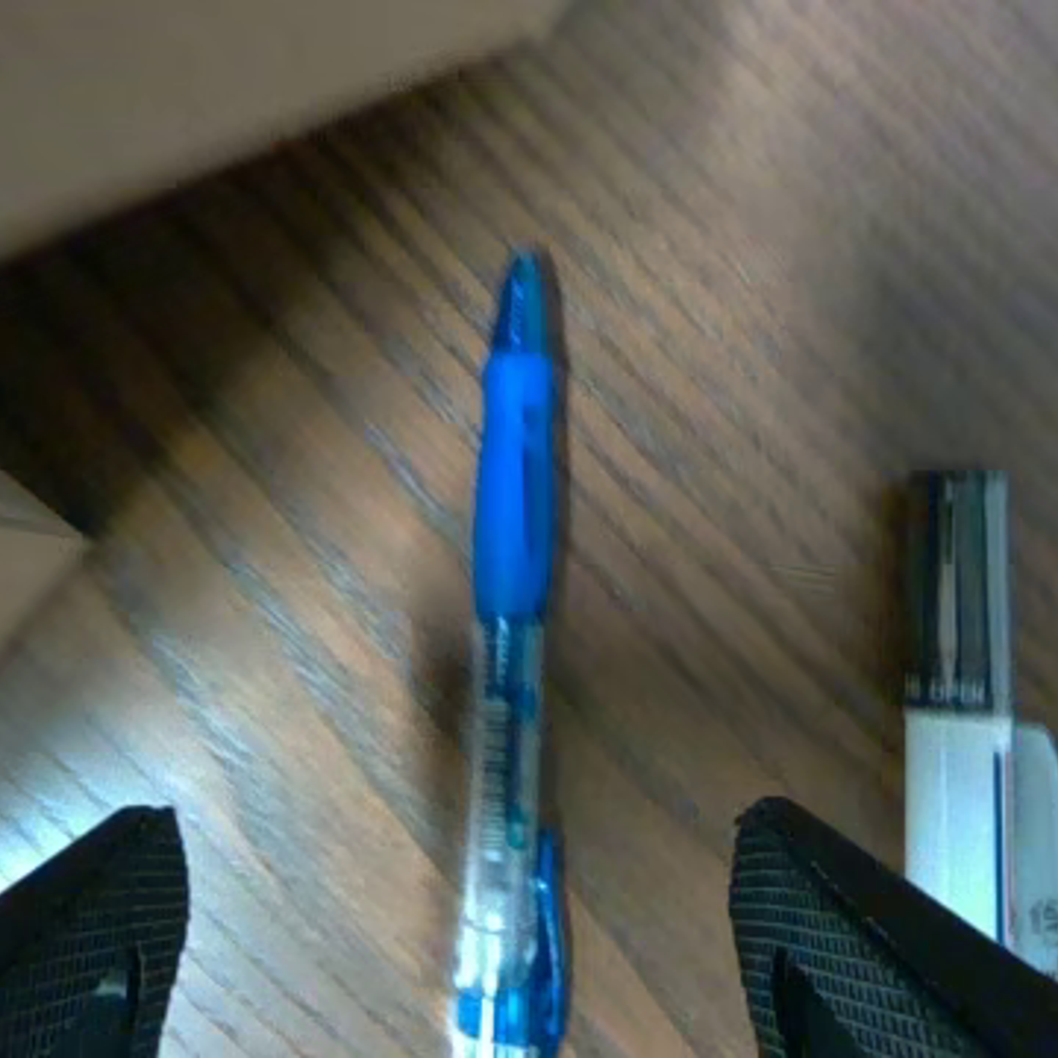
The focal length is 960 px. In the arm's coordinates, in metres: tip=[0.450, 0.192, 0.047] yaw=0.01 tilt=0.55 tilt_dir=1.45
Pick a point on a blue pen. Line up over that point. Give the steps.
Blue pen: at (512, 968)
Going straight down, the gripper lands at: (420, 787)
Gap right in the image ≈ 0.014 m
Gap up in the image ≈ -0.025 m
Image right, in the arm's axes = (cos(yaw), sin(yaw)) = (cos(0.01), sin(0.01)) = (1.000, 0.010)
Image up, in the arm's axes = (-sin(yaw), cos(yaw)) = (-0.010, 1.000)
Move = gap right × image right + gap up × image up = 0.014 × (1.000, 0.010) + (-0.025) × (-0.010, 1.000) = (0.014, -0.025) m
New position = tip + move = (0.450, 0.192) + (0.014, -0.025) = (0.464, 0.167) m
Distance to move = √(0.014² + (-0.025)²) = 0.029 m
Lined up already (within 0.02 m)? 0.029 ≥ 0.02, so no
